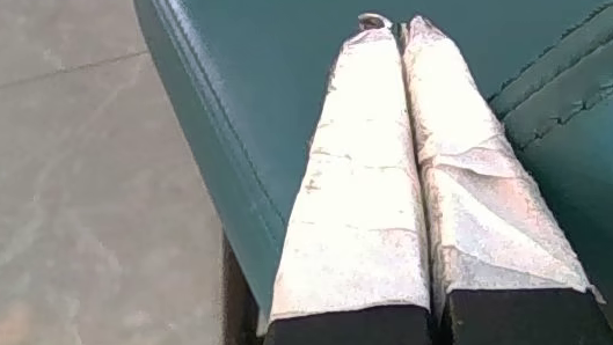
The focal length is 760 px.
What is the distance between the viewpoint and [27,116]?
3.839ft

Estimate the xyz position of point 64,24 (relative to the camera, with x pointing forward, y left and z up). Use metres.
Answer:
(1.330, 0.429, 0.265)

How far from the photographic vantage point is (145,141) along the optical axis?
1129mm

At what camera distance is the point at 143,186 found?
1.07m

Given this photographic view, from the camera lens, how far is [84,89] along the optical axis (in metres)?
1.21

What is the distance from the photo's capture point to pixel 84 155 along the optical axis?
1.11 m

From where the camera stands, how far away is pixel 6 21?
133.8 cm

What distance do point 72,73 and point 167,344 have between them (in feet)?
1.77

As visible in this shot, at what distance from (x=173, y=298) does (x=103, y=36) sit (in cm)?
56.1

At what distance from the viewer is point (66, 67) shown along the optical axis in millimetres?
1244

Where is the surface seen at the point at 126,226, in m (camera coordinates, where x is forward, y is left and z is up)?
(1.022, 0.237, -0.069)

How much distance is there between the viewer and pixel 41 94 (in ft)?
3.95

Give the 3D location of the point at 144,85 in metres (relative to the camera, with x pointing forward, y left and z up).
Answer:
(1.213, 0.260, 0.144)

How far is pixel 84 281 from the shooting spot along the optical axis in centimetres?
96.5
